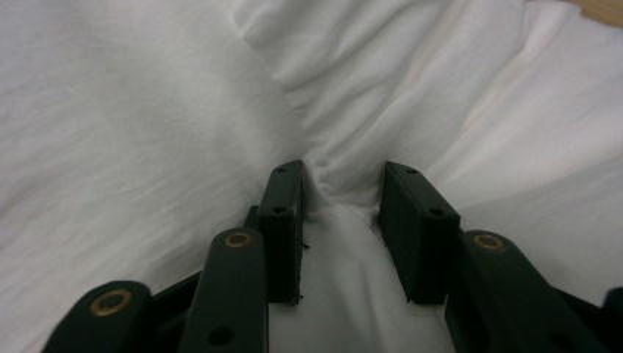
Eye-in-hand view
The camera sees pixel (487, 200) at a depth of 0.142 m.
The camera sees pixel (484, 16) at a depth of 0.150 m.
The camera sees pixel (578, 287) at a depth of 0.104 m.
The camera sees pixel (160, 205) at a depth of 0.121 m.
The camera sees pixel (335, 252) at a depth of 0.113 m.
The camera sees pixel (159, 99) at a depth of 0.160 m.
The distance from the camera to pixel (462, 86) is 0.144 m.
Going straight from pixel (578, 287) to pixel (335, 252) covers 0.080 m.
